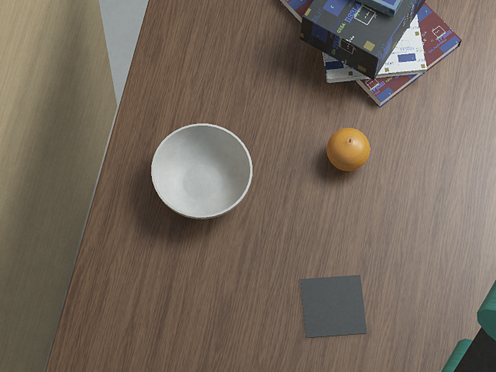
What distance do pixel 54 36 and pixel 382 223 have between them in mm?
655

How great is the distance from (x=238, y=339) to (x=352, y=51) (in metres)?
0.43

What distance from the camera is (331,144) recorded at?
6.303 feet

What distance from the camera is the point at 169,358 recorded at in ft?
6.08

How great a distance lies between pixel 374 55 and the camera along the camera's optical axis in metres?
1.91

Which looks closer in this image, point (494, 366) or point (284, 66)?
point (494, 366)

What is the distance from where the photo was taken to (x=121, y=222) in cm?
192.2

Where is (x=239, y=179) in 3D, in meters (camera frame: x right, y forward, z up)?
(-0.012, 1.931, 0.009)

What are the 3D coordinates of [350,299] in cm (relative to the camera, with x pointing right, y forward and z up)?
(13.9, 188.6, -15.4)

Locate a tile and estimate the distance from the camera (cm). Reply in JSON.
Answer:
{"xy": [333, 306], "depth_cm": 188.2}

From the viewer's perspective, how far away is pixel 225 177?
1944mm

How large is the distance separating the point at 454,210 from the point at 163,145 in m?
0.41

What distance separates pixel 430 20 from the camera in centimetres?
201.9

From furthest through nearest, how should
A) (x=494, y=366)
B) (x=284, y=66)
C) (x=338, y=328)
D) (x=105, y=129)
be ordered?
1. (x=105, y=129)
2. (x=284, y=66)
3. (x=338, y=328)
4. (x=494, y=366)

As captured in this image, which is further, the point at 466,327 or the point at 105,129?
the point at 105,129

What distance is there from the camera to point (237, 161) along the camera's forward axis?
1936mm

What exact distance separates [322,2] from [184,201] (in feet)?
1.10

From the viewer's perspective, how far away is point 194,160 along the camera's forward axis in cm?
195.2
